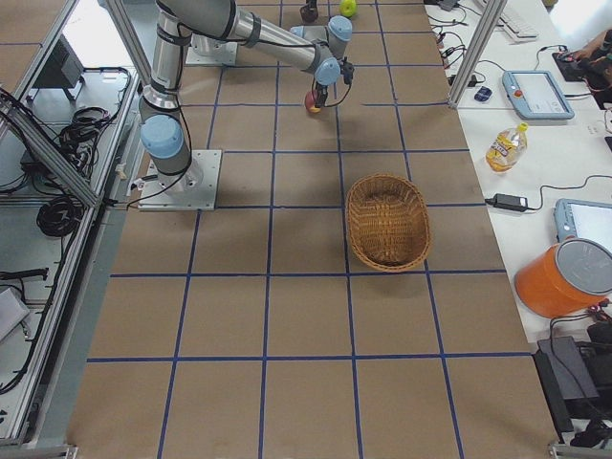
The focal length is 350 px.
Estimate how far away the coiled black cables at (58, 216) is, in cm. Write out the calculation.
Endpoints: (48, 235), (67, 197)
True size: about 22.0 cm
Size in the image = sqrt((67 - 48)^2 + (235 - 197)^2) = 42 px
Distance from the camera = focal length * true size / size in the image = 350 * 22.0 / 42 = 183.3 cm
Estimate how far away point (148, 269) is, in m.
1.069
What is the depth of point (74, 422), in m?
0.868
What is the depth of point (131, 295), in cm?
103.0
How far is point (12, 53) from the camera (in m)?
1.537
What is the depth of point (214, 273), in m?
1.064
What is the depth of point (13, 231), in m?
1.874
